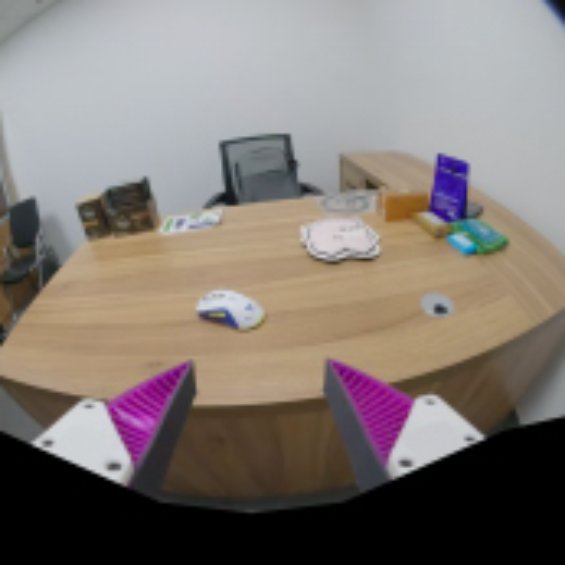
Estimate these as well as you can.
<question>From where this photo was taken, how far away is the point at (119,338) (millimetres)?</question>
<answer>~455 millimetres.</answer>
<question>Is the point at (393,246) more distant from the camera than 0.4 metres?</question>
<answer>Yes.</answer>
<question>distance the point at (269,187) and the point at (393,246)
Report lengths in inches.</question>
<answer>~38 inches.</answer>
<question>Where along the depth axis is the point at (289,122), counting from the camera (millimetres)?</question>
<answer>~1771 millimetres.</answer>
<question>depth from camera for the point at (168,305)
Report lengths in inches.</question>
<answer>~21 inches.</answer>
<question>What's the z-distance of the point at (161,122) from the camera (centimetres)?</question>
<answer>~166 centimetres.</answer>
